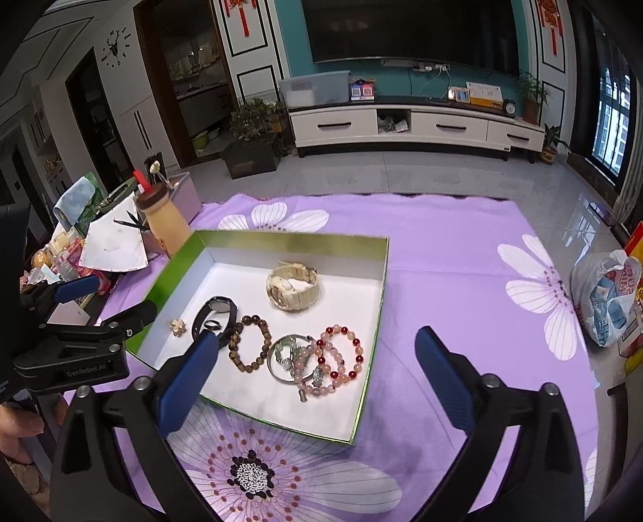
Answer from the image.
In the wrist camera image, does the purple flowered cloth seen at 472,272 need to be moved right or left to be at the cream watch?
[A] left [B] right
[A]
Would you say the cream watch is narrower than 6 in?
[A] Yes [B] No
[A]
